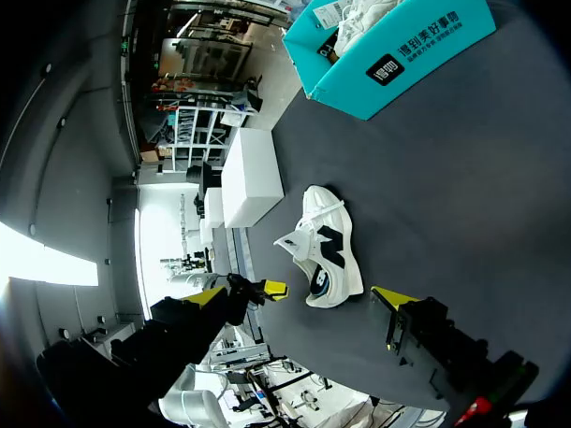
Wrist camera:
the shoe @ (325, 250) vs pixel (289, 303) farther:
pixel (289, 303)
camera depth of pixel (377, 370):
324 millimeters
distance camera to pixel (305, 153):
568 millimeters
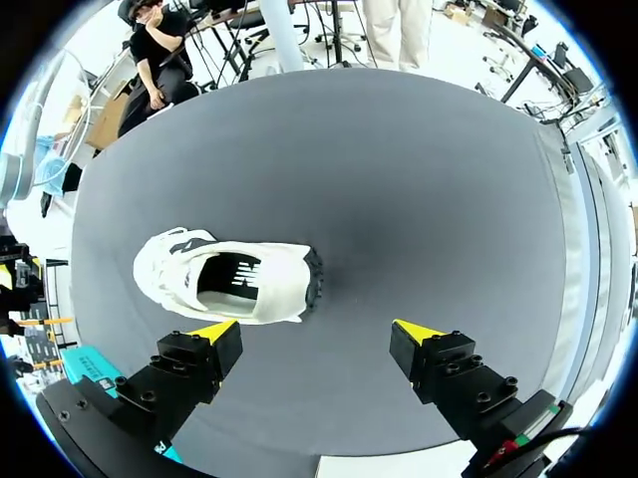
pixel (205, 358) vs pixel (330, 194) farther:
pixel (330, 194)
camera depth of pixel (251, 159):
279 millimeters
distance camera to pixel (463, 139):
244 millimeters
